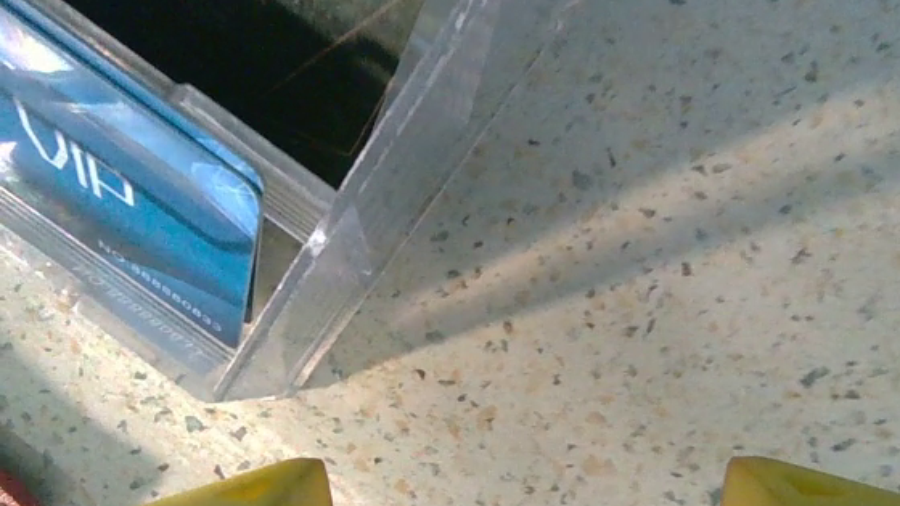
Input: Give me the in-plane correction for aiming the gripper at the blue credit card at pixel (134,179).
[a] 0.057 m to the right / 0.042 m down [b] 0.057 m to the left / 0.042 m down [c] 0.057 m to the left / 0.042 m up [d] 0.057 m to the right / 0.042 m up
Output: [c]
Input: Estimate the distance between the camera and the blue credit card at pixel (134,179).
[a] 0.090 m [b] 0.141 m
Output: [a]
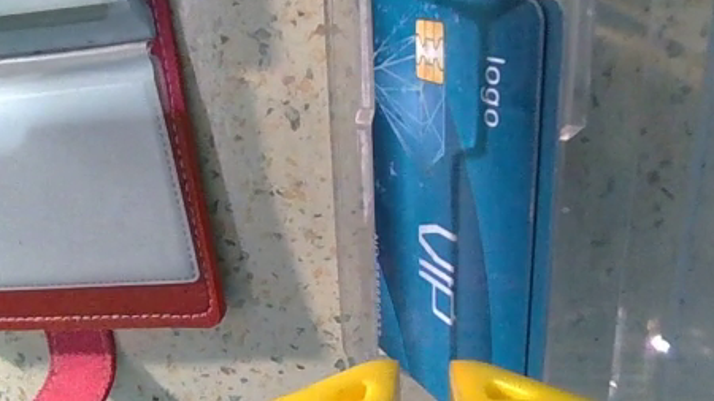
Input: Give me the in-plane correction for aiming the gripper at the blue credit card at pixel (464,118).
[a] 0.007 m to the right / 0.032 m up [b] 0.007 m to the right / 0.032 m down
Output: [a]
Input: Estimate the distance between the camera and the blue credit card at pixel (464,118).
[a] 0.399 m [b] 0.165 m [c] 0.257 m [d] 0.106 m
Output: [d]
